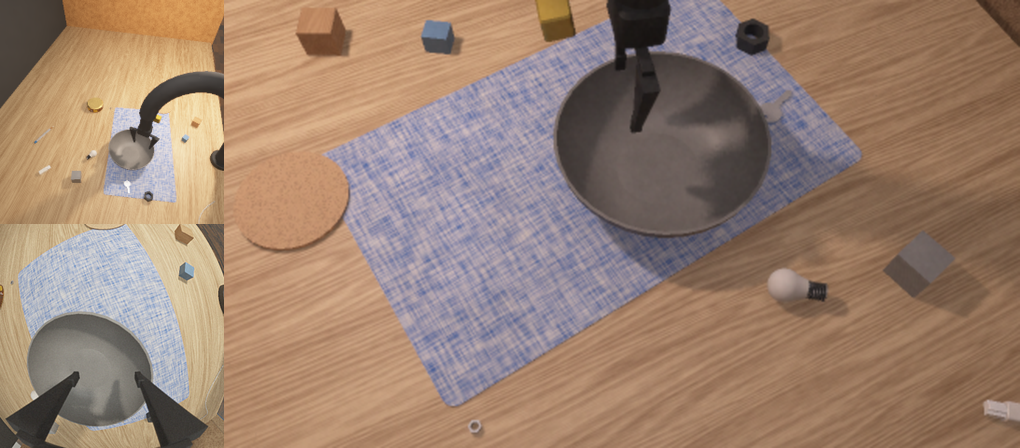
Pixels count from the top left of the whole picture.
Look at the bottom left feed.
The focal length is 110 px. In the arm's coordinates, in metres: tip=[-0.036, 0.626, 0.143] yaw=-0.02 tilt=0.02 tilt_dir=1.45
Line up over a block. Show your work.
Block: at (186, 271)
Spot straight below the gripper: (108, 356)
Offset right in the picture ≈ 0.145 m
Offset up in the picture ≈ 0.157 m
Picture right, in the arm's axes = (cos(yaw), sin(yaw)) = (cos(-0.02), sin(-0.02)) = (1.000, -0.020)
Picture up, in the arm's axes = (-sin(yaw), cos(yaw)) = (0.020, 1.000)
Move = offset right · picture right + offset up · picture up = 0.145 · (1.000, -0.020) + 0.157 · (0.020, 1.000) = (0.148, 0.154) m
New position = tip + move = (-0.036, 0.626) + (0.148, 0.154) = (0.112, 0.780) m
Length of the move = √(0.148² + 0.154²) = 0.214 m
Lined up before moving (within 0.02 m)? 0.214 ≥ 0.02, so no
